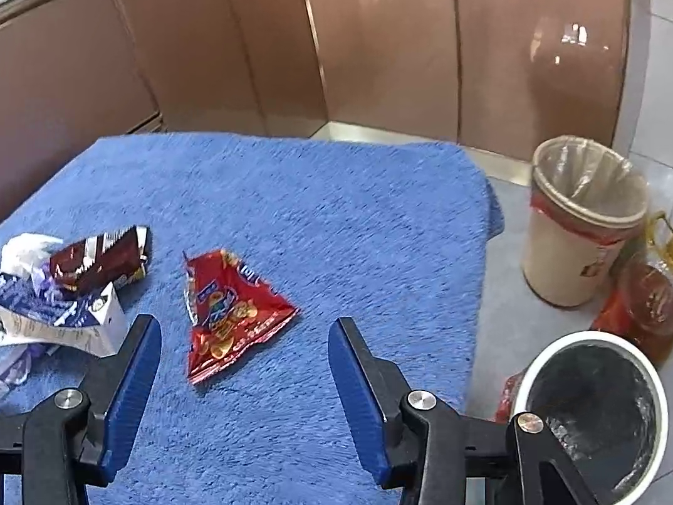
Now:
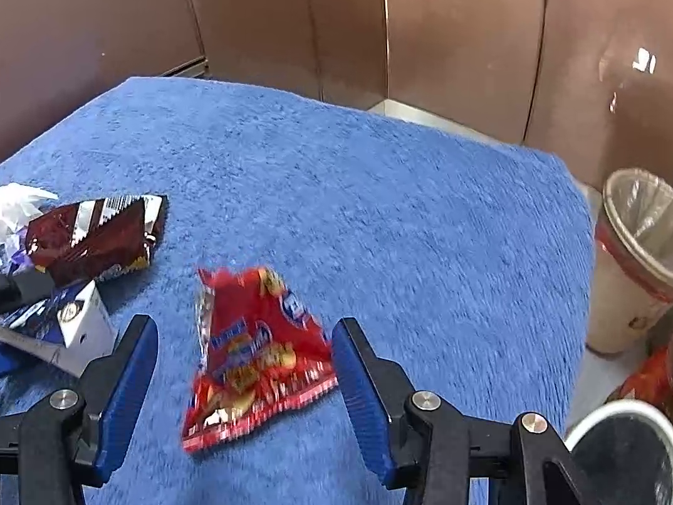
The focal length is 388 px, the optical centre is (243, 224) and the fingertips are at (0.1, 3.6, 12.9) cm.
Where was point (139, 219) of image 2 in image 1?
[134, 243]
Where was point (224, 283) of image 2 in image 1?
[199, 258]
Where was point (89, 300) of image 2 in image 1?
[110, 295]
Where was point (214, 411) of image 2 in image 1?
[207, 354]
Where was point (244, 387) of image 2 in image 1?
[225, 335]
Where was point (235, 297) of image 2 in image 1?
[207, 266]
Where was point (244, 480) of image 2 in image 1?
[236, 400]
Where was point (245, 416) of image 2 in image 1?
[229, 354]
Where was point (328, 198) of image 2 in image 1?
[269, 208]
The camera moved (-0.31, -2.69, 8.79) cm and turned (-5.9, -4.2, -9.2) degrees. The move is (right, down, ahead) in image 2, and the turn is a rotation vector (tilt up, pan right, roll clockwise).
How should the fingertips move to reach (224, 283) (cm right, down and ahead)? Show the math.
Match in image 1: (199, 258)
Lens distortion: small
Without the rotation = (199, 258) rotated by (5.9, 4.2, 9.2) degrees = (226, 213)
Shift in y = 213 - 283 = -70 px
Pixels from centre = 213 - 224 = -11 px
Depth = (focal length * move down - pixels from centre * move ahead) / shift = (388 * (-2.69) - (-11) * 8.79) / (-70) = (-1043.72 - (-96.69)) / (-70) = -947.03 / (-70) = 13.5 cm
Right of the camera = (x - centre x) * depth / focal length = (224 - 243) * 13.5 / 388 = -0.7 cm
Down from the camera = (y - centre y) * depth / focal length = (283 - 224) * 13.5 / 388 = 2.1 cm
From the fingertips = (right, down, depth) - fingertips = (-0.7, 2.1, 13.5) - (0.1, 3.6, 12.9) = (-0.8, -1.5, 0.6) cm
Would closing now pinch that exact spot? maybe
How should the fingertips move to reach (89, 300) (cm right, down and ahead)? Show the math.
Match in image 1: (110, 295)
Lens distortion: small
Without the rotation = (110, 295) rotated by (5.9, 4.2, 9.2) degrees = (136, 234)
Shift in y = 234 - 300 = -66 px
Pixels from centre = 234 - 224 = 10 px
Depth = (focal length * move down - pixels from centre * move ahead) / shift = (388 * (-2.69) - 10 * 8.79) / (-66) = (-1043.72 - 87.9) / (-66) = -1131.62 / (-66) = 17.1 cm
Right of the camera ≈ -7.3 cm
Down from the camera ≈ 3.6 cm
From the fingertips = (right, down, depth) - fingertips = (-7.3, 3.6, 17.1) - (0.1, 3.6, 12.9) = (-7.4, 0.0, 4.2) cm
Would closing now pinch that exact spot? no
